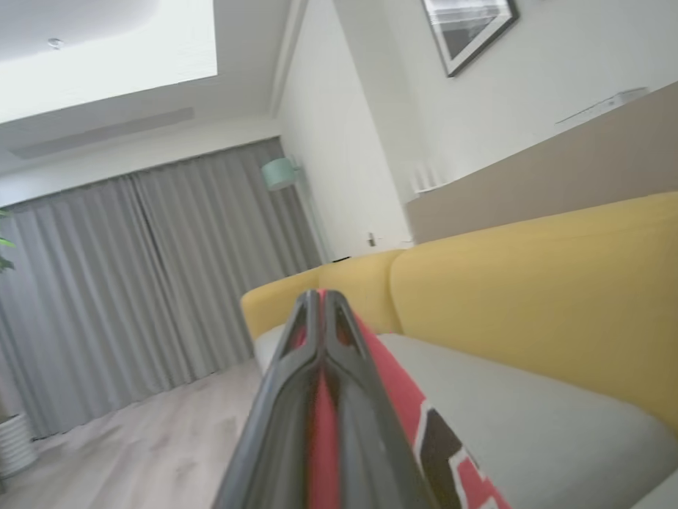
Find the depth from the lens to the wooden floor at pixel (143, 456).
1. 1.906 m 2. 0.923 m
1.
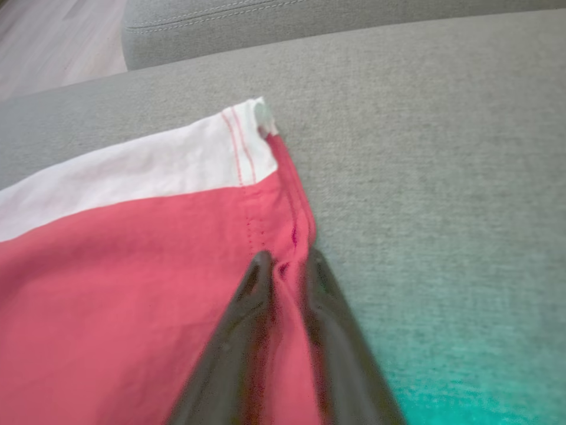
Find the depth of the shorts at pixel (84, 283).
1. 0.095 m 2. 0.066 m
1.
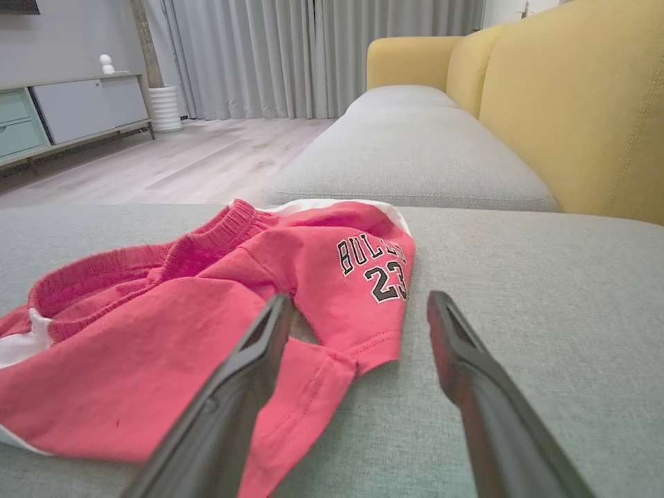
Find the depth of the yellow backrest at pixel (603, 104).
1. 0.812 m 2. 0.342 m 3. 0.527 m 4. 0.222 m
3.
